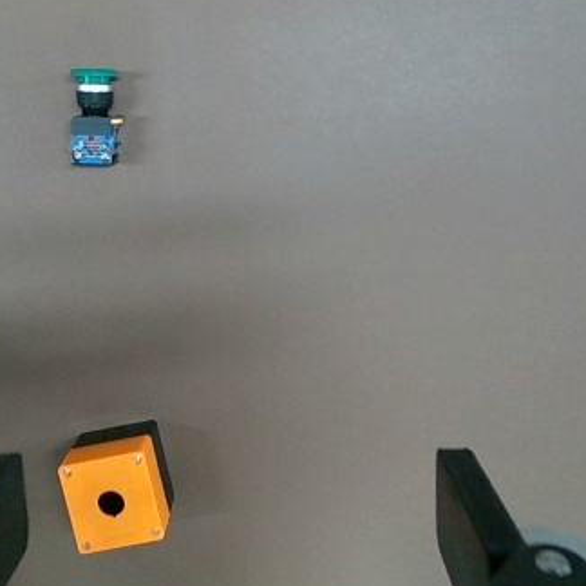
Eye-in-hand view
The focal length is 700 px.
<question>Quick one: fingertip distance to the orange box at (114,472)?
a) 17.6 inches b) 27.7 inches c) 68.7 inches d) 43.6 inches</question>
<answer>a</answer>
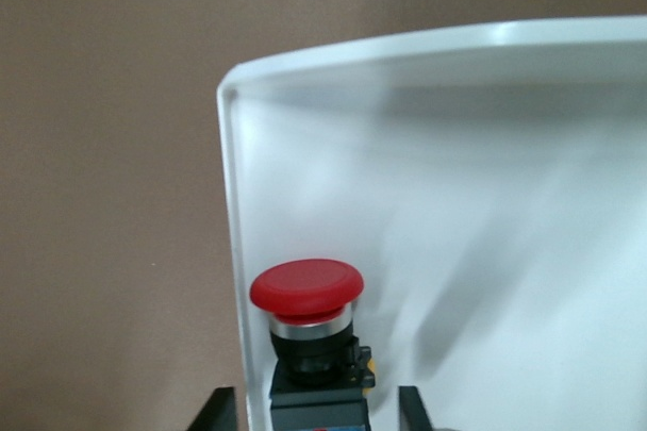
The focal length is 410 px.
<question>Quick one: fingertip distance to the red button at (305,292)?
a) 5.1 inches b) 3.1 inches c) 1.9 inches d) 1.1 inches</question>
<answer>c</answer>
